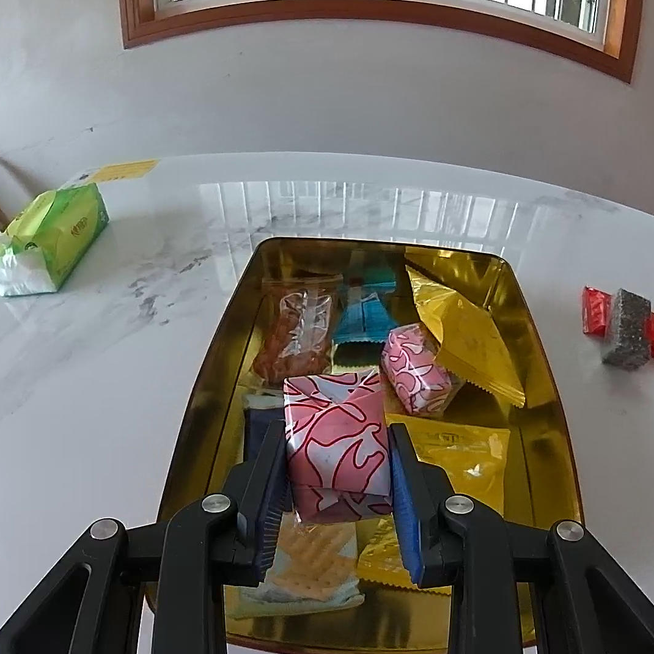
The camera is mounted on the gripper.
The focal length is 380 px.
- If a banner gradually covered the image from the bottom up, which of the grey speckled packet at (x=627, y=343) or the pink-and-white package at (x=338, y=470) would be hidden first?
(A) the pink-and-white package (B) the grey speckled packet
- A
- If a vertical crop line were drawn between the pink-and-white package and the grey speckled packet at (x=627, y=343), which side, left or right, should you keep to retain the pink-and-white package?
(A) left (B) right
- A
- To set a cup down right next to the green tissue pack, which side of the image should it go on, right or left?
(A) left (B) right
- A
- Taking the top-left corner as the origin, which would have the minimum y pixel coordinate, the grey speckled packet at (x=627, y=343) or the pink-and-white package?
(A) the pink-and-white package (B) the grey speckled packet
- B
- If the image were rotated 90 degrees counterclockwise, would the green tissue pack be above or below the pink-and-white package?
(A) above (B) below
- B
- Suppose a depth sensor read the grey speckled packet at (x=627, y=343) as exactly as far away as the pink-and-white package, and the reading for the pink-and-white package was accurate. Was the reading for the grey speckled packet at (x=627, y=343) too high or too low?
(A) too high (B) too low
- B
